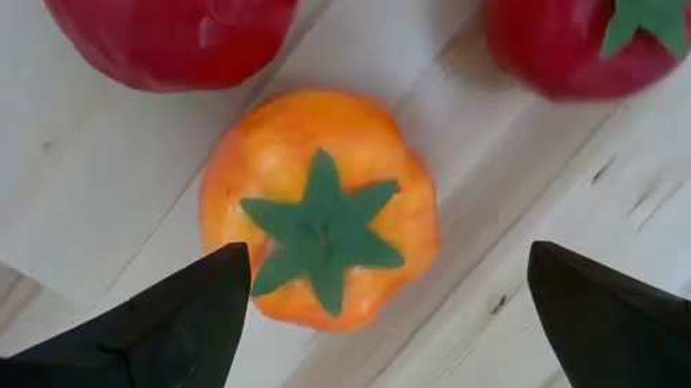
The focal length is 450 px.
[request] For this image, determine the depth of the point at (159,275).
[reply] Estimated at 18.5 centimetres.
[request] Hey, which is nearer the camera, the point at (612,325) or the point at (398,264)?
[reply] The nearer one is the point at (612,325).
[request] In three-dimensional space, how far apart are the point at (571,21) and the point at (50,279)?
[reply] I get 20.4 centimetres.
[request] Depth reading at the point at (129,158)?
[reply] It's roughly 16.9 centimetres from the lens.
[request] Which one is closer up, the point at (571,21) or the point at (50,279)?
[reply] It looks like the point at (571,21) is nearer.
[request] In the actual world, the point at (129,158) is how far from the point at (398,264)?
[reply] About 11.0 centimetres.
